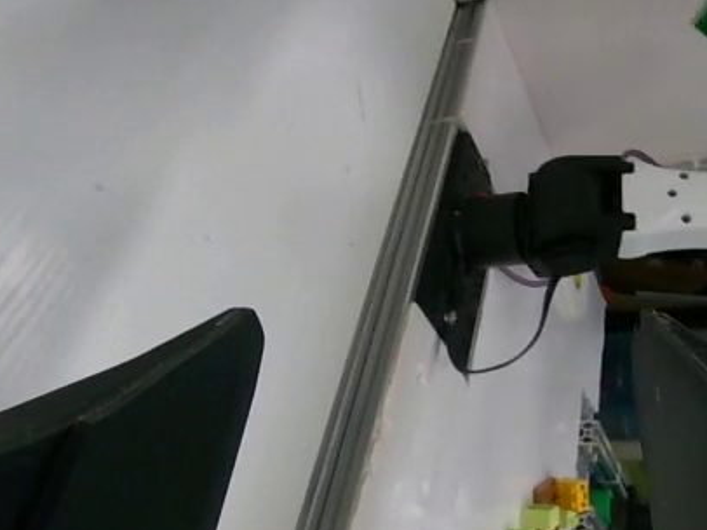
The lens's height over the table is 0.243m.
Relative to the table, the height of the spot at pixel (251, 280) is 0.000m.
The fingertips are 0.176m off the table.
